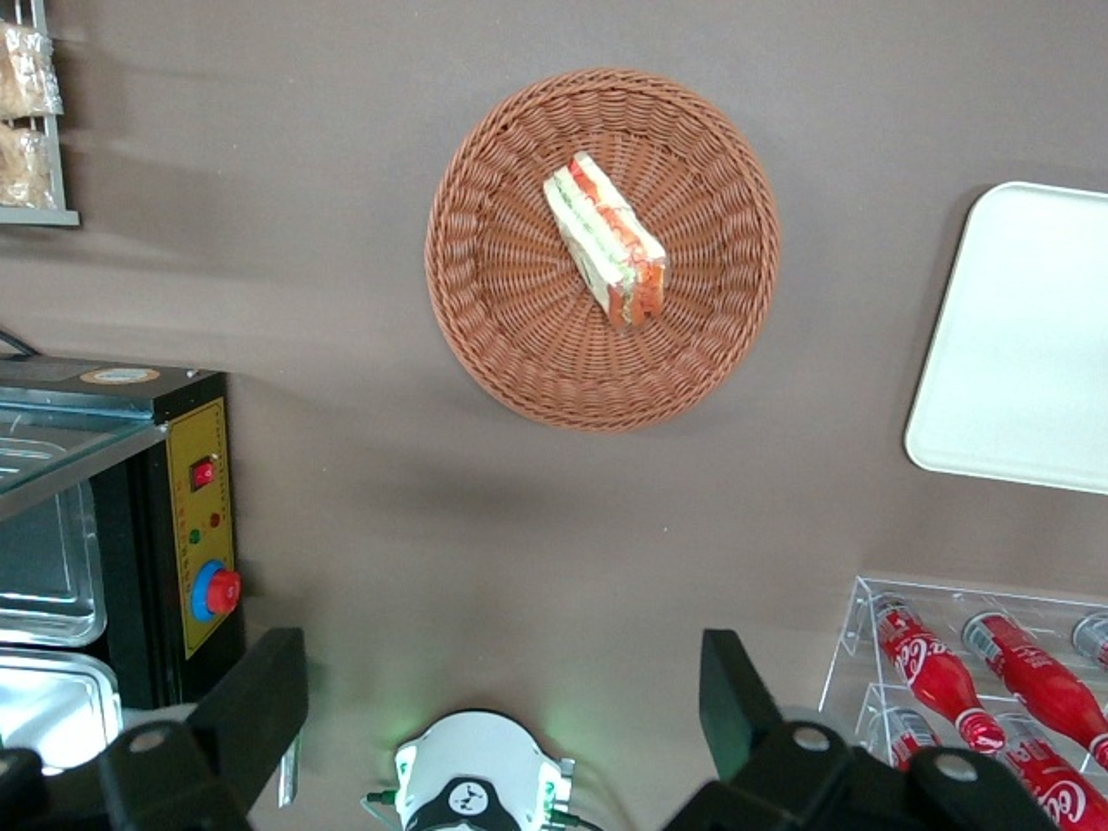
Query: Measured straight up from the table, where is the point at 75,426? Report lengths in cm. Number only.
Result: 12.8
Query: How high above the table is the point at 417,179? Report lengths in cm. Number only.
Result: 0.0
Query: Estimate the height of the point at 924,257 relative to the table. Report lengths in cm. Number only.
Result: 0.0
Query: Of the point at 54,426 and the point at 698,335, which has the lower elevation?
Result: point at 698,335
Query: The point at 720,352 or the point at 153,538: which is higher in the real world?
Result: point at 153,538
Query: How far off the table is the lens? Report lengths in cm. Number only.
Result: 62.8
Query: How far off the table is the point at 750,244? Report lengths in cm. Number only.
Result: 4.1
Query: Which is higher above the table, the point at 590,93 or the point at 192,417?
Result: point at 192,417
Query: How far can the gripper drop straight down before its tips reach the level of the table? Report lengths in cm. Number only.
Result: 48.7
